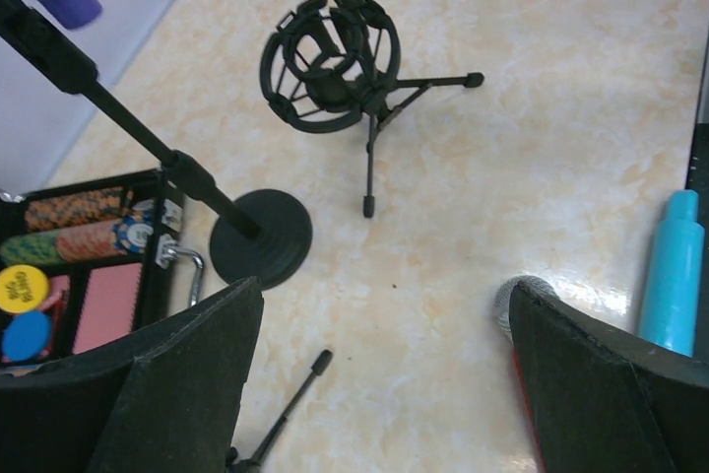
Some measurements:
1. In order to align with the purple microphone, should the arm translate left or right?
left
2. Depth estimate for the purple microphone, please.
23.5 cm
